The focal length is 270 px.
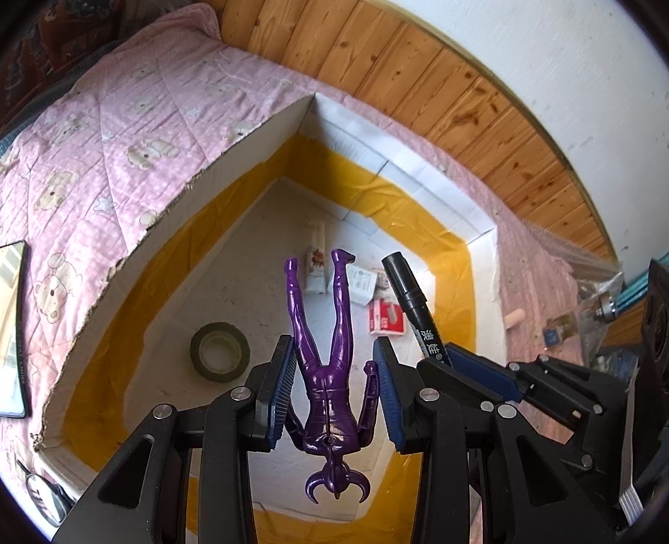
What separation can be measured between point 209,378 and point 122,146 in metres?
0.28

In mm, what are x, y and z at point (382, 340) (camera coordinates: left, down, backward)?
(-21, 30, -113)

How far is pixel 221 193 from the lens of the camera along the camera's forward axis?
0.15 m

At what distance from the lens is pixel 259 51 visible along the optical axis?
0.41m

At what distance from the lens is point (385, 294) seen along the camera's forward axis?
26.8cm

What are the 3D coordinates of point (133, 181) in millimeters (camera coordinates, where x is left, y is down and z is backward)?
(212, -96, -210)

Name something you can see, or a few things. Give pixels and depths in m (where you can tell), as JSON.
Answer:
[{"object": "white box", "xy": [232, 169], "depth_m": 0.148}, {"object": "plastic bag", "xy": [595, 308]}, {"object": "mirror", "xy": [7, 329]}]

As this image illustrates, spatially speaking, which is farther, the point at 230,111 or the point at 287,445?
the point at 230,111

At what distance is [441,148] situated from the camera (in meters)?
0.53

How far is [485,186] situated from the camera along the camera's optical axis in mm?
560

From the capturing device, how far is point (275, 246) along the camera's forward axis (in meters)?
0.25

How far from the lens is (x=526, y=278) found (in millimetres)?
482

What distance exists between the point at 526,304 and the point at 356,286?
0.42m

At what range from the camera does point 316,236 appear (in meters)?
0.27

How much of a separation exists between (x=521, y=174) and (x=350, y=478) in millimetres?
695

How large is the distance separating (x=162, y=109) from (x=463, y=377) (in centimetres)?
44.1

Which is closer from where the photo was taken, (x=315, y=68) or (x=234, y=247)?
(x=234, y=247)

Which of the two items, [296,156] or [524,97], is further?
[524,97]
